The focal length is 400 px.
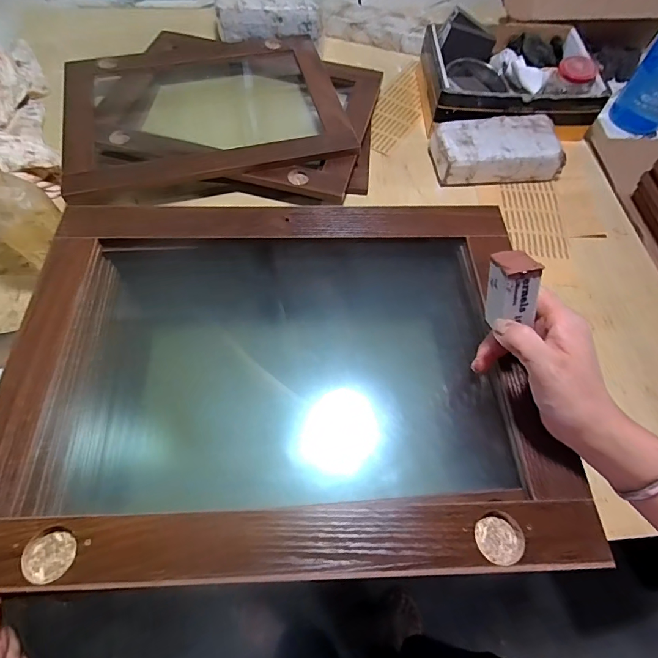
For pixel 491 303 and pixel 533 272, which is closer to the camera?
pixel 533 272

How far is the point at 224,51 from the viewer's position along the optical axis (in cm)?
81.8

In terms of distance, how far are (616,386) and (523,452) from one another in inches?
12.92

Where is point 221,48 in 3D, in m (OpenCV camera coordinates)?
(-0.221, -0.578, 0.823)

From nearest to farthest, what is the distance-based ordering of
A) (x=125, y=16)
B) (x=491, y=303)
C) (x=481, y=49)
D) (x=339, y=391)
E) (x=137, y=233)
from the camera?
1. (x=491, y=303)
2. (x=137, y=233)
3. (x=339, y=391)
4. (x=481, y=49)
5. (x=125, y=16)

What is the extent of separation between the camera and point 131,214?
1.381 feet

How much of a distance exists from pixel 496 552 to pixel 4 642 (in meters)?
0.340

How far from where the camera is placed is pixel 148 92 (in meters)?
0.755

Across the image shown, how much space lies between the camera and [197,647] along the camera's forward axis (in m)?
1.117

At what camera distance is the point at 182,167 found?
664 mm

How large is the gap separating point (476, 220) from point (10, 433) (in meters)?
0.476

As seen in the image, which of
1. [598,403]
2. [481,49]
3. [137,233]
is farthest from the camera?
[481,49]

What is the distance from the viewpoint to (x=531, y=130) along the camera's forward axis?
702mm

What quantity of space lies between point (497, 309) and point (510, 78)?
0.677 meters

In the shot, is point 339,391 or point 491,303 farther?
point 339,391

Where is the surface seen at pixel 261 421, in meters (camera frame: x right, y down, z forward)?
(-0.104, 0.143, 0.619)

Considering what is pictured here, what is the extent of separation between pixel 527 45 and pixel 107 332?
0.933 metres

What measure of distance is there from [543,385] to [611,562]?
0.440ft

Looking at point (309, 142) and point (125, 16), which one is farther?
point (125, 16)

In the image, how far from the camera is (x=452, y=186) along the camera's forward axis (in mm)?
722

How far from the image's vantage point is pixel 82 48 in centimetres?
92.8

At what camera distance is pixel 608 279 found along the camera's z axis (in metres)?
0.634

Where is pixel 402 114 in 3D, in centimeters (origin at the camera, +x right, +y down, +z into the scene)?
(15.0, -43.9, 82.0)
